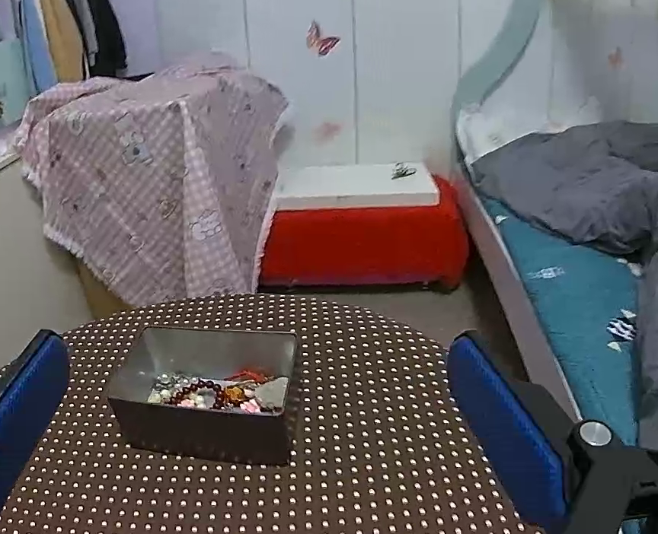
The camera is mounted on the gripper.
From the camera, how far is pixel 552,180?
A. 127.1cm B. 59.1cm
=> A.
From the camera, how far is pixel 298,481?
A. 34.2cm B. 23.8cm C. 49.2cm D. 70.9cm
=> A.
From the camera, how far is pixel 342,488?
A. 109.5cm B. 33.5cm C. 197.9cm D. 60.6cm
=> B.
